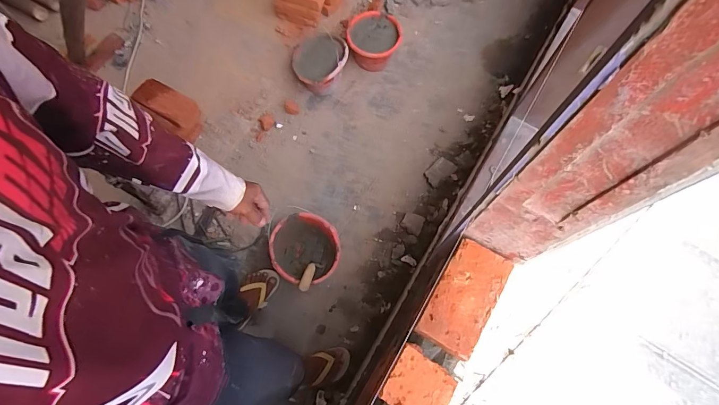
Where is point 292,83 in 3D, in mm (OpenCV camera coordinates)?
(-323, -572, 1762)

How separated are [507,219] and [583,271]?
7.005 ft

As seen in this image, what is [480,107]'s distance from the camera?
1742 mm

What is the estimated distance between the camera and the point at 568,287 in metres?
2.297

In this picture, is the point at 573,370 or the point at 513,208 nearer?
the point at 513,208

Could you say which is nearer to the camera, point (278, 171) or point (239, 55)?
point (278, 171)

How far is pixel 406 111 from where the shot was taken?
171.9 centimetres

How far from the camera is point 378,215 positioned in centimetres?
153.1

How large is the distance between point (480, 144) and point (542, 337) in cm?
133.5

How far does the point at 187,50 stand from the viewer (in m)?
1.834

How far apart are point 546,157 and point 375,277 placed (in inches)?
42.54

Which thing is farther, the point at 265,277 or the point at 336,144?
the point at 336,144

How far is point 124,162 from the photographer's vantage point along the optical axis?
1.603 feet

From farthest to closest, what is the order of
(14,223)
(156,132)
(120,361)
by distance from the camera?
(156,132) > (120,361) > (14,223)

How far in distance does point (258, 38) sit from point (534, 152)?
1807 millimetres

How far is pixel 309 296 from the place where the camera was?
1.409 m

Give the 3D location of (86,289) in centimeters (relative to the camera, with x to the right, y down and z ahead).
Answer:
(-20.0, 6.4, 26.9)

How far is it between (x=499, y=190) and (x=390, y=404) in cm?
36.9

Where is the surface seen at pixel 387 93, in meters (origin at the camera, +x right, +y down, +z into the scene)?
(0.135, -0.519, 1.746)

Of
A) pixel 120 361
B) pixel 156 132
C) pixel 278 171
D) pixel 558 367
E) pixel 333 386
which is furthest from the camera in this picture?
pixel 558 367

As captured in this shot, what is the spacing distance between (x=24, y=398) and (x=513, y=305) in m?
2.497

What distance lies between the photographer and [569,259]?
232.7 cm

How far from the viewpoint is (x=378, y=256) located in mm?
1457
